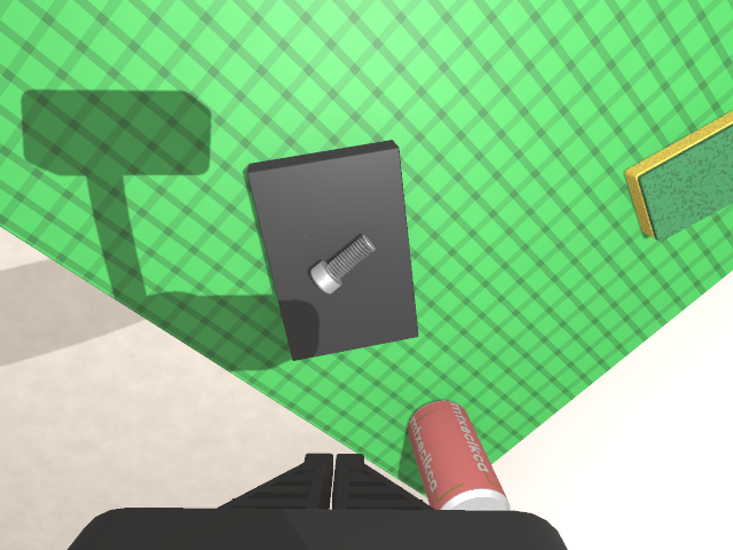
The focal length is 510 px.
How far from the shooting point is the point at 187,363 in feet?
4.652

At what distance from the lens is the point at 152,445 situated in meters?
1.521

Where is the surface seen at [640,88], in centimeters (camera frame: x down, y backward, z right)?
(-15.3, -41.9, 22.5)

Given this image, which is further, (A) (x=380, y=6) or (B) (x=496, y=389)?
(B) (x=496, y=389)

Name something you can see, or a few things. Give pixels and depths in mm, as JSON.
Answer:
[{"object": "box", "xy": [323, 226], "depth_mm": 401}, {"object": "bolt", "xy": [340, 265], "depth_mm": 398}, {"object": "sponge", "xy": [684, 180], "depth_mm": 432}, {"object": "can", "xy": [454, 460], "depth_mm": 456}]

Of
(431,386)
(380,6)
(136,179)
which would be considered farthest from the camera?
(431,386)

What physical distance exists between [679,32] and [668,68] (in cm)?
2.6

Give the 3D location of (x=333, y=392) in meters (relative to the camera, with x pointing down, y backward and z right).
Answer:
(0.117, -0.508, -0.032)

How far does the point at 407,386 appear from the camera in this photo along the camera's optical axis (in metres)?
0.518

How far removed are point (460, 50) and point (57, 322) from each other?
129.9 cm

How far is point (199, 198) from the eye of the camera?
0.407 m

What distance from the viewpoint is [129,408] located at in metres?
1.454

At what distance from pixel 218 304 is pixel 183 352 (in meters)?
1.039

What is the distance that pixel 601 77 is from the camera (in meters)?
0.411

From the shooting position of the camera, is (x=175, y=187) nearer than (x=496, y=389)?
Yes

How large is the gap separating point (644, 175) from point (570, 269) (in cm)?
10.5

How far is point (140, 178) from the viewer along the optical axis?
39.4 cm

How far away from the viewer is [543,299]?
0.496 m
